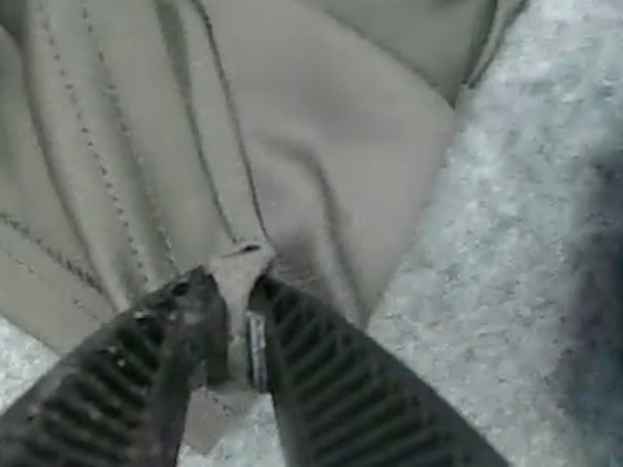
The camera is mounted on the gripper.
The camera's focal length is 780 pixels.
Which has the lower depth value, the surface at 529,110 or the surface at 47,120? the surface at 47,120
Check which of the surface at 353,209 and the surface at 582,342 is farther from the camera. the surface at 582,342
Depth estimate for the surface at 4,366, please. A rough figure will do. 170 mm
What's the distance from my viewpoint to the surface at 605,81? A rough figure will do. 197 mm
